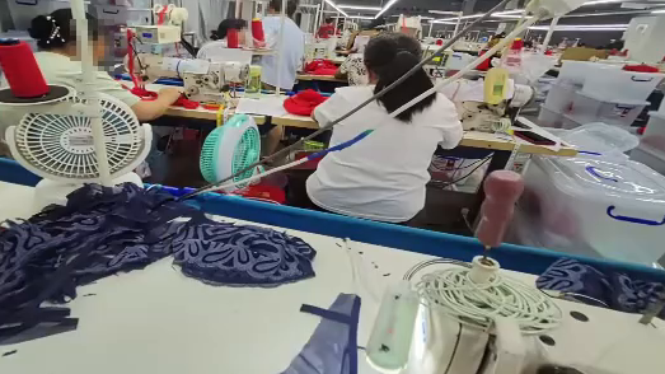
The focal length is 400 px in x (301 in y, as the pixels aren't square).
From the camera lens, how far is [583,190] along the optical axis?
5.178 feet

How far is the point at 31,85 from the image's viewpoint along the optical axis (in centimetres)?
52.0

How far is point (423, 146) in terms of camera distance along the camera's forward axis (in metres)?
1.211

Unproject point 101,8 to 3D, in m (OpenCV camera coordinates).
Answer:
(-2.099, -2.172, 3.148)

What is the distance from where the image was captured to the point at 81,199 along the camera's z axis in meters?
0.640

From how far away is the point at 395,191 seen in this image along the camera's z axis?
1.238 metres

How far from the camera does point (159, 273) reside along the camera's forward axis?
56.8 centimetres

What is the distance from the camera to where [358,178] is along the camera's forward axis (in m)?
1.231

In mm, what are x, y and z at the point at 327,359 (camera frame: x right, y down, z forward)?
(-9, 251, 488)

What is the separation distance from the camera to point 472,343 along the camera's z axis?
0.298m

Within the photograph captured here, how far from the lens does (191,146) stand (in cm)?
231.1

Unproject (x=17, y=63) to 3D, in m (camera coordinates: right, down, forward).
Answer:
(-0.449, -0.233, 0.486)
